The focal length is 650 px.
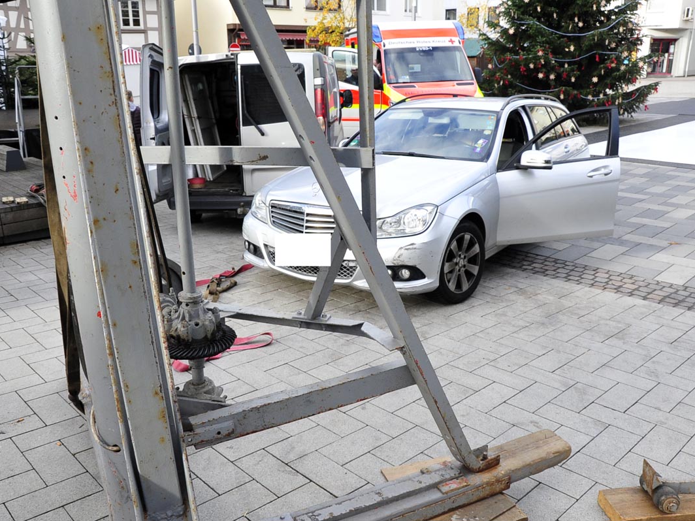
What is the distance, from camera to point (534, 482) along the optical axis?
10.5ft

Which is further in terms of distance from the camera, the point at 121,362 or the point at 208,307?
the point at 208,307

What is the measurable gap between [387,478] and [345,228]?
1.41m

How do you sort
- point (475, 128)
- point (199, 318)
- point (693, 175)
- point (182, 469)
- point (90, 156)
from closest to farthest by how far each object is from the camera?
point (90, 156) → point (182, 469) → point (199, 318) → point (475, 128) → point (693, 175)

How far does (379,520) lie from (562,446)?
1.12 metres

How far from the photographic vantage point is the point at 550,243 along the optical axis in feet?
25.4

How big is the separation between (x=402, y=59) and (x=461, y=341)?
11.4m

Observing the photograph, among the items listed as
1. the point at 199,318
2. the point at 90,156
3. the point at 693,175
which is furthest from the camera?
the point at 693,175

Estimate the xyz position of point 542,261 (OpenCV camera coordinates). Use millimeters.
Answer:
(2073, 10, 6967)

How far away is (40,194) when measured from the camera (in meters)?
7.72

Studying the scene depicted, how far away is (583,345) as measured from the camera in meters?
4.83

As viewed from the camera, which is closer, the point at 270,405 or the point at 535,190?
the point at 270,405

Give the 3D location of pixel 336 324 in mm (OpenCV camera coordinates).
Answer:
(-57, 339, 3439)

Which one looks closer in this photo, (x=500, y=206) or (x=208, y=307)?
(x=208, y=307)

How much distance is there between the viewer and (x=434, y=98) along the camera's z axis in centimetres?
698

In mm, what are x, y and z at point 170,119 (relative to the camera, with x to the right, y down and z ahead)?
(-799, -636, 2936)

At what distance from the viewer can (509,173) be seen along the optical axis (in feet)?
19.9

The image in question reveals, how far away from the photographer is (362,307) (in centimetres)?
556

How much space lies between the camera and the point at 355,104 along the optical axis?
1425 cm

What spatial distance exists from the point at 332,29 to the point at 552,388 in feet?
89.7

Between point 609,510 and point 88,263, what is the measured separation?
2451mm

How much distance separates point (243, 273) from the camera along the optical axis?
656 cm

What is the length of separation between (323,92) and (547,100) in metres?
2.61
